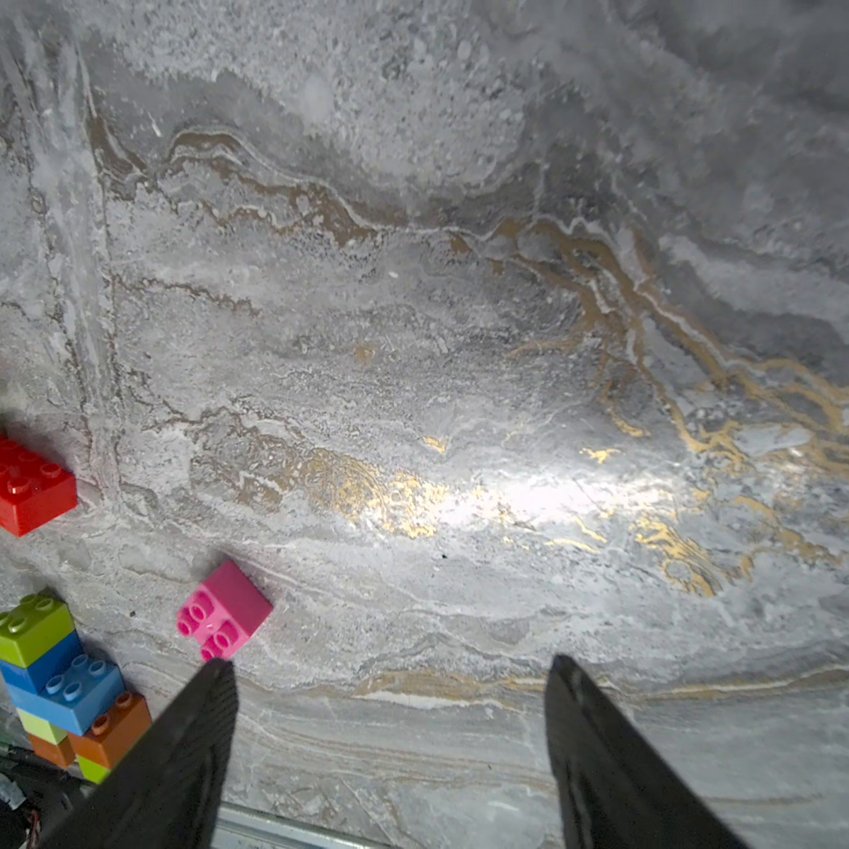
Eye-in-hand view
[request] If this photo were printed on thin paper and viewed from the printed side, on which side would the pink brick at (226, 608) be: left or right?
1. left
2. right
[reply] 1
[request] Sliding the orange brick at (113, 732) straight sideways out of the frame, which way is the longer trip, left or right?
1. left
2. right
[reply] 2
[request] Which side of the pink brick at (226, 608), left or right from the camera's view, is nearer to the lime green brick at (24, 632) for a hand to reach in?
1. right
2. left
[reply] 2
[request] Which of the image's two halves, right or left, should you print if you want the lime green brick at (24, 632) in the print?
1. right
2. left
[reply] 2
